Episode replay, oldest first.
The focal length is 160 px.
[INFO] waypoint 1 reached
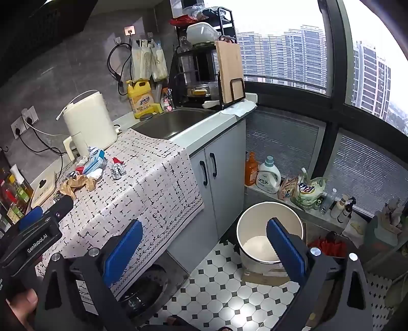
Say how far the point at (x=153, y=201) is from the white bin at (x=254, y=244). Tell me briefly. Close to 0.493m.
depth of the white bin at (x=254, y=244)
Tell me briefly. Estimated at 0.644m.
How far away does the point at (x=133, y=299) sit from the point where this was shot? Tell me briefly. The depth is 0.513m.
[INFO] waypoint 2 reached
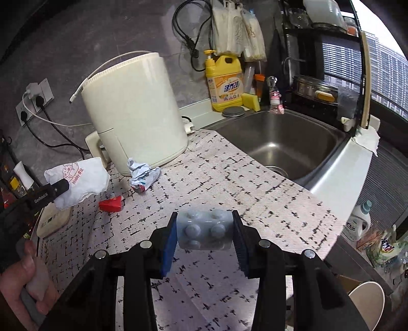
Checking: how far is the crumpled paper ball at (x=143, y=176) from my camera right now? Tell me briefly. The depth is 0.303m.
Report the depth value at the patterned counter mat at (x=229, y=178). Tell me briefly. I'd estimate 0.288m.
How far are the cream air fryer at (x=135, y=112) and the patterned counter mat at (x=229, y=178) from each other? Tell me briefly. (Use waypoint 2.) The distance is about 0.224m.
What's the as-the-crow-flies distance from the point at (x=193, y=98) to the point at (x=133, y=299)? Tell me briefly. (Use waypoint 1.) Roughly 1.081m in a straight line.
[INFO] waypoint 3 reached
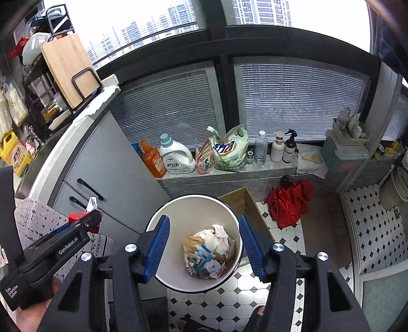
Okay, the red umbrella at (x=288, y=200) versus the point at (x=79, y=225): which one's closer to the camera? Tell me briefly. Looks like the point at (x=79, y=225).
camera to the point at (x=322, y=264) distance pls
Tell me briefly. It's roughly 0.052m from the lens.
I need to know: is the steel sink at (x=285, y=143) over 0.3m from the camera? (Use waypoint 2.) Yes.
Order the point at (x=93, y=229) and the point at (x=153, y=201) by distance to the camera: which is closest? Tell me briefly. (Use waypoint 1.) Closer: the point at (x=93, y=229)
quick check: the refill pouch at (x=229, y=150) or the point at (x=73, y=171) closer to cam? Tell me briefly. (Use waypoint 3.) Going with the point at (x=73, y=171).
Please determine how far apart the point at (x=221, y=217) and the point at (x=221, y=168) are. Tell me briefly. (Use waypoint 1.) Looks like 0.376m.
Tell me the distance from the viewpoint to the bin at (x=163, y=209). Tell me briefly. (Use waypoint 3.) Estimated at 0.399m.
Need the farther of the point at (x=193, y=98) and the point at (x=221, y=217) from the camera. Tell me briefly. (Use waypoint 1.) Looks like the point at (x=221, y=217).
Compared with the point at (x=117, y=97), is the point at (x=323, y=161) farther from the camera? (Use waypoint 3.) Yes.
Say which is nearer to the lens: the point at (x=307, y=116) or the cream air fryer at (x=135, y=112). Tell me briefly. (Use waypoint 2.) It looks like the cream air fryer at (x=135, y=112) is nearer.
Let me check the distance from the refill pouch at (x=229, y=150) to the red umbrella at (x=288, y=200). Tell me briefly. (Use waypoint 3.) They're about 0.483m apart.
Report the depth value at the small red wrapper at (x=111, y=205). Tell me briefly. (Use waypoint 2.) Depth: 0.268m.
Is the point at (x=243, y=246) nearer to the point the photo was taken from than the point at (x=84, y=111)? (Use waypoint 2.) Yes.
